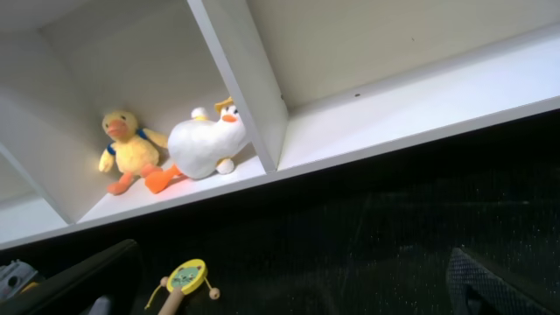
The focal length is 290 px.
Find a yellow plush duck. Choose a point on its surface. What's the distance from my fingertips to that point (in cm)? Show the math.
Where the fingertips would meet: at (279, 248), depth ≈ 9.9 cm
Yellow plush duck: at (135, 153), depth ≈ 44.6 cm
Ahead = object depth - fingertip depth = 44.6 - 9.9 = 34.7 cm
Right of the fingertips ≈ -22.4 cm
Down from the fingertips ≈ -4.1 cm
Distance = √(ahead² + right² + down²) = √(34.7² + (-22.4)² + (-4.1)²) = 41.5 cm
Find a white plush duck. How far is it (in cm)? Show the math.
Position in the image: (205, 143)
Edge pixels: (183, 122), (202, 178)
Size in pixels = √((202 - 183)² + (178 - 122)²) = 59 px
Physical size ≈ 7.5 cm
Depth = focal length × physical size / size in pixels = 290 × 7.5 / 59 = 36.9 cm
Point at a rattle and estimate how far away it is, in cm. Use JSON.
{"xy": [187, 276], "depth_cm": 34.1}
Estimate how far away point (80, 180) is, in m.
0.43
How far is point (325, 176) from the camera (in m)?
0.43
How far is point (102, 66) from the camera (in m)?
0.44
